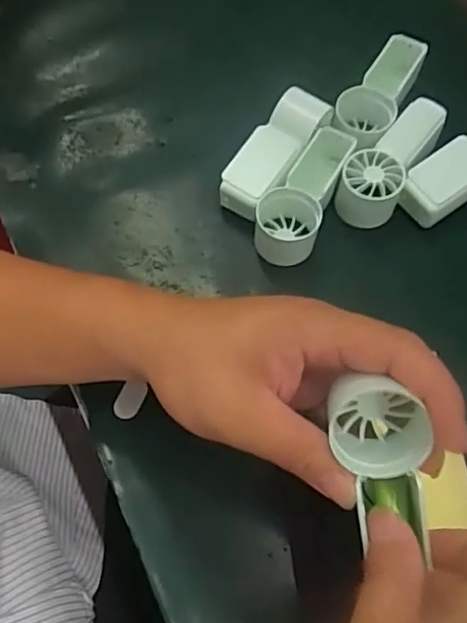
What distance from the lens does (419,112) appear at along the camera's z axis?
410 mm

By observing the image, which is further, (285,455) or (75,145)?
(75,145)

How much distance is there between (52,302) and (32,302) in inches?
0.43

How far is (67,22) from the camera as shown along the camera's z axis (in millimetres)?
503

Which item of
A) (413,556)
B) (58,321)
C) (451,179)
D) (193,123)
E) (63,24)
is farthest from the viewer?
(63,24)

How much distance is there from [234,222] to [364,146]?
0.317 feet

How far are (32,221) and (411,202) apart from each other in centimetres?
25.7

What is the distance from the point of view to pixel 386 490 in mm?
261

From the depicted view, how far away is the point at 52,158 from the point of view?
424mm

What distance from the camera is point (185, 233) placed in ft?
1.328

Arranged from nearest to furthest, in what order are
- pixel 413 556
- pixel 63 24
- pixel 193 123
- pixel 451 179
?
pixel 413 556
pixel 451 179
pixel 193 123
pixel 63 24

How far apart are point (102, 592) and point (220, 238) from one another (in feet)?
0.914

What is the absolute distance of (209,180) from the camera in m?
0.423

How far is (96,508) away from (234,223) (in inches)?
9.72

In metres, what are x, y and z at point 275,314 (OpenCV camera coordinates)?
(0.018, 0.001, 0.252)

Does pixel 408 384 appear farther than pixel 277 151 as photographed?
No

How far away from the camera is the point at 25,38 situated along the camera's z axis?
1.615ft

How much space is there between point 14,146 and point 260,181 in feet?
0.599

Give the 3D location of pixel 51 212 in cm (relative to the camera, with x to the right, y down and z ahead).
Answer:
(-12.8, -6.9, 41.9)

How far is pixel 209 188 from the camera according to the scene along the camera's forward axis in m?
0.420

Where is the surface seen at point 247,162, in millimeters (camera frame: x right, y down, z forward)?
(9, -96, 394)

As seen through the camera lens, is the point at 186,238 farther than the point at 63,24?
No

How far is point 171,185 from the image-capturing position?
42.6cm
